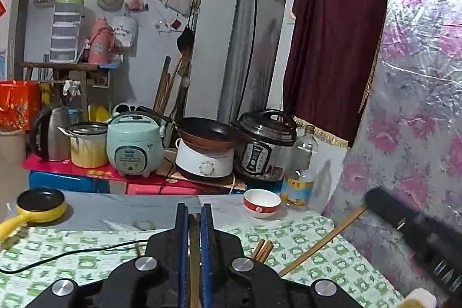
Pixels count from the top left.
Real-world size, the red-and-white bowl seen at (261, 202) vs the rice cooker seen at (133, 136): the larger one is the rice cooker.
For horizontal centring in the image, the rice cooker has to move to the right.
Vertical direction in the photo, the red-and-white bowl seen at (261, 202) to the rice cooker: up.
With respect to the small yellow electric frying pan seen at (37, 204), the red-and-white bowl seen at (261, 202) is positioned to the right in the frame.
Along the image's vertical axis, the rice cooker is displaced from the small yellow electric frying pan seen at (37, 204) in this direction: up.
